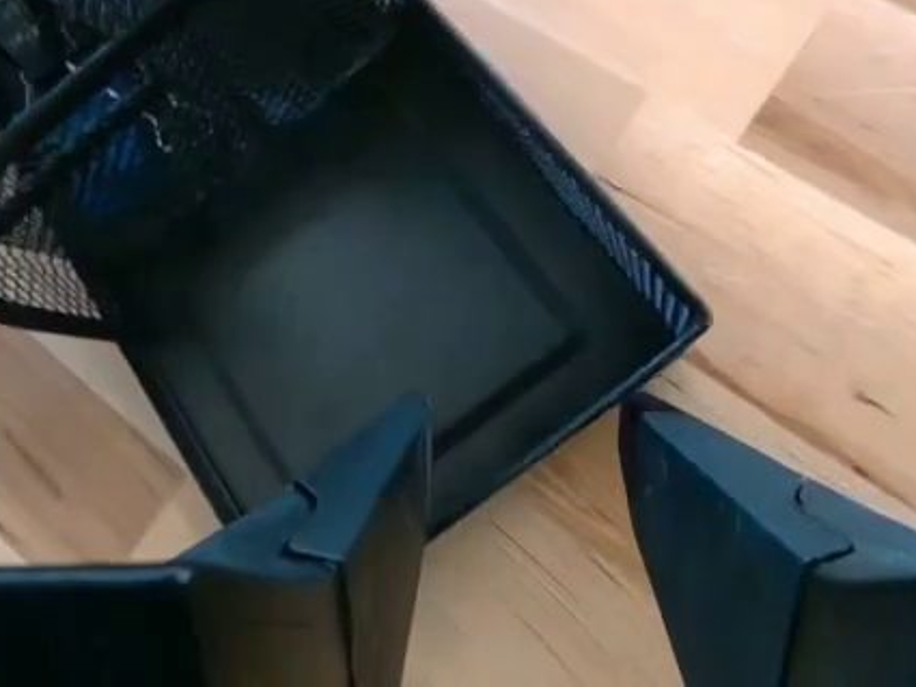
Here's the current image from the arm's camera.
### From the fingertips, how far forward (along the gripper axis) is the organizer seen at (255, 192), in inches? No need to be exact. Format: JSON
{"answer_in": 3}

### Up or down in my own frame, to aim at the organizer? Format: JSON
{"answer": "up"}

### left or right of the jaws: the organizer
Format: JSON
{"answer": "left"}

